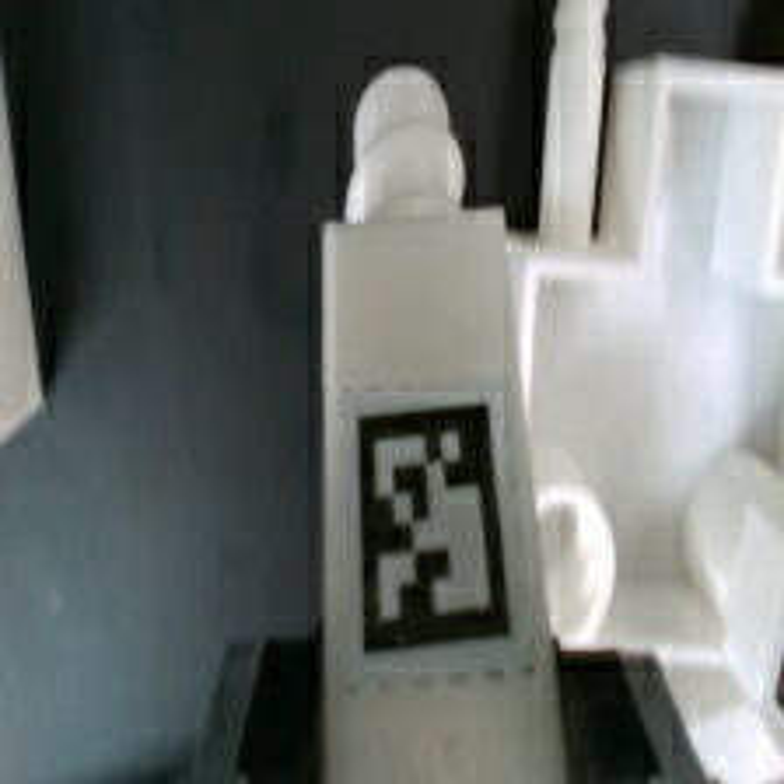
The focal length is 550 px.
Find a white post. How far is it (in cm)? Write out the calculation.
Location: (579, 54)
Edges: (547, 121), (599, 125)
Size in pixels = sqrt((599 - 547)^2 + (125 - 121)^2) = 52 px
True size ≈ 1.5 cm
Depth = focal length * true size / size in pixels = 550 * 1.5 / 52 = 15.9 cm
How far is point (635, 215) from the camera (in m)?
0.158
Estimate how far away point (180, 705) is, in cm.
19.9
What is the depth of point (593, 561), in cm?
16.9
